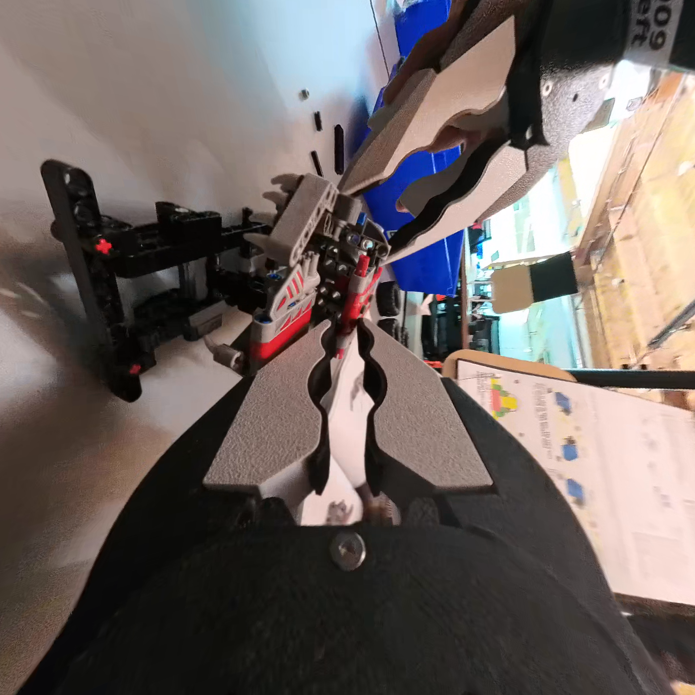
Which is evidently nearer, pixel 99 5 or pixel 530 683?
pixel 530 683

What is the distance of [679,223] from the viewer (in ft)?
13.258

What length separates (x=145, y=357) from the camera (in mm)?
118

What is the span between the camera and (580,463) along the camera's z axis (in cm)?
43.8

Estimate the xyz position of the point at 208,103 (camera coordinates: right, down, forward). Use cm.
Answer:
(-8.4, -14.8, 17.6)

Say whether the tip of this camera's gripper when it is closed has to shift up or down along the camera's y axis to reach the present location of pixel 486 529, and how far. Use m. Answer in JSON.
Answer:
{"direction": "down", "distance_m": 0.049}

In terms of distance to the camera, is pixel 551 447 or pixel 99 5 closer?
pixel 99 5

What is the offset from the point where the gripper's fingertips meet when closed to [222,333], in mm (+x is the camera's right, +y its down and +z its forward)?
(-76, 6, 26)

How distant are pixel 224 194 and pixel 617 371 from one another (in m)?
0.956

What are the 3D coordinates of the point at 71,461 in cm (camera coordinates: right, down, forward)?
(-10.7, 4.4, 11.3)

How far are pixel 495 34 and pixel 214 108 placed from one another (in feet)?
0.516

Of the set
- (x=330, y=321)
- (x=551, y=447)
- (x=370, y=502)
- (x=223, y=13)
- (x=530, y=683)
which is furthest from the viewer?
(x=551, y=447)

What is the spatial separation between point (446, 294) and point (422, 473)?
514 mm

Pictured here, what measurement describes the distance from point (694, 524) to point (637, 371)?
0.411 m

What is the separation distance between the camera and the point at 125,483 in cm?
13.0

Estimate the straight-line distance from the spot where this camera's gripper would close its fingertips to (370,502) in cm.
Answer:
26.8

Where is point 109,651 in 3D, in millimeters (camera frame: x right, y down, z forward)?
(-32, 41, 39)

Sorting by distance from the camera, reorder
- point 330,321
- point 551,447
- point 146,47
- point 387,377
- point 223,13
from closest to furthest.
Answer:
point 387,377
point 330,321
point 146,47
point 223,13
point 551,447

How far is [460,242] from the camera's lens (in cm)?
59.2

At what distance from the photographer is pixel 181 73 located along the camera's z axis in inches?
6.35

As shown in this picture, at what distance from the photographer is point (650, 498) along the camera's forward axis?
17.06 inches

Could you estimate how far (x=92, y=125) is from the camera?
4.84 inches

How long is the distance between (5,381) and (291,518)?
0.114 meters

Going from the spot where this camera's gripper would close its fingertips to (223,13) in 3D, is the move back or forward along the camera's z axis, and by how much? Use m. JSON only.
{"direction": "forward", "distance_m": 0.037}

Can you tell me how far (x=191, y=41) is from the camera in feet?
0.550

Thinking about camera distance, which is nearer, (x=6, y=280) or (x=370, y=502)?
(x=6, y=280)

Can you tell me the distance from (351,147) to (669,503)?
690mm
